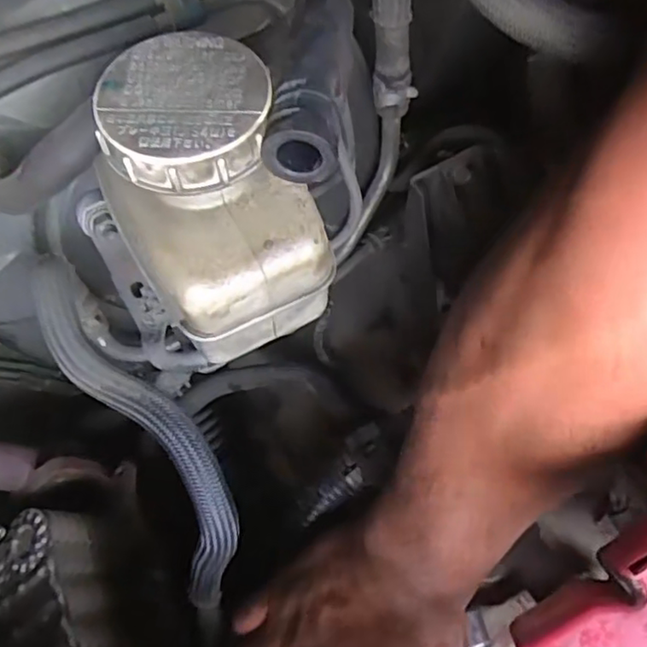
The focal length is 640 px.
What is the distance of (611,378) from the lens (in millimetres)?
199

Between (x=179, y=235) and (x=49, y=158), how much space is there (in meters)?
0.063

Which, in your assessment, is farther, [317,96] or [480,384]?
[480,384]

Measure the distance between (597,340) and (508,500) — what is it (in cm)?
9.9

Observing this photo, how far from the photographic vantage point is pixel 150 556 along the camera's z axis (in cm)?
42.6

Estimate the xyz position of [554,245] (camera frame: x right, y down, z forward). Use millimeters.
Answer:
(72, -24, 197)

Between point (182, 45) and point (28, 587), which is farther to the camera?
point (28, 587)

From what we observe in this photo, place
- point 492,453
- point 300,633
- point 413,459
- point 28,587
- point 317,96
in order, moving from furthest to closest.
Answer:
1. point 28,587
2. point 300,633
3. point 413,459
4. point 492,453
5. point 317,96

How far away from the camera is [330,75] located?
138mm

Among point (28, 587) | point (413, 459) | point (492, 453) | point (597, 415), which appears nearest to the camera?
point (597, 415)

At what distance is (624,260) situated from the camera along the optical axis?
17.8 cm

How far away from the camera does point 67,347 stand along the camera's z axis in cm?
26.0

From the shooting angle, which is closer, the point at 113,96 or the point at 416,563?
the point at 113,96

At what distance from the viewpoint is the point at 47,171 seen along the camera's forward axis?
0.230 meters

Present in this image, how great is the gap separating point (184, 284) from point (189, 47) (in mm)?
75

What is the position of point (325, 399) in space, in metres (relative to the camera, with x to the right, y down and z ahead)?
(0.001, 0.049, 0.411)

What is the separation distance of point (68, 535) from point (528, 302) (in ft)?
1.169

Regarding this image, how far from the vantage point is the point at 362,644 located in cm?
30.8

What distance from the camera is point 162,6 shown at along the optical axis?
256 mm

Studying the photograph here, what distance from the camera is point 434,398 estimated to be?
26.6 cm

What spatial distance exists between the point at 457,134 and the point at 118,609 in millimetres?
361

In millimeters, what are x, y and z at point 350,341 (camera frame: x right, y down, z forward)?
(20, 14, 472)
